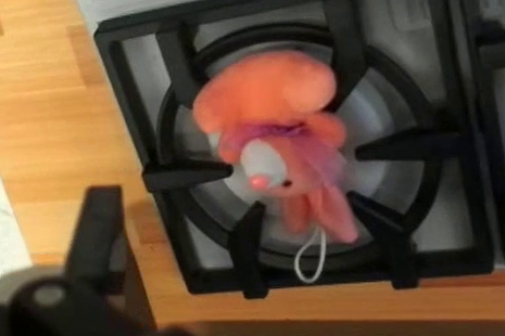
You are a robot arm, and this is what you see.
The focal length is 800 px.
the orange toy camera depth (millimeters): 288
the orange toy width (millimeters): 44
